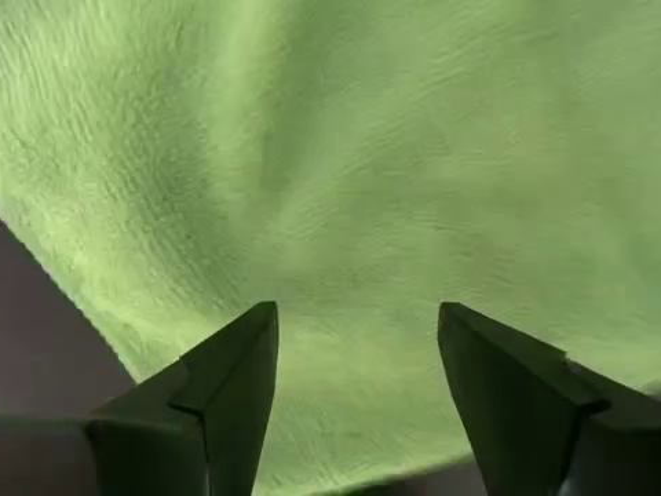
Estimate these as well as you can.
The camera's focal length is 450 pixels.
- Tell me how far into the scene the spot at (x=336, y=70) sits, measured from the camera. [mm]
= 129
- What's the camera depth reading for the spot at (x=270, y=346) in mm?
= 90
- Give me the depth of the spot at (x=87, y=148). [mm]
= 135
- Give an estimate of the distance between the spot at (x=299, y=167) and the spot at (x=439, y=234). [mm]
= 50
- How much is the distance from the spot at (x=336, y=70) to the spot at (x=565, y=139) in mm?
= 72
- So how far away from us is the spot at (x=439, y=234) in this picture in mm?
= 144
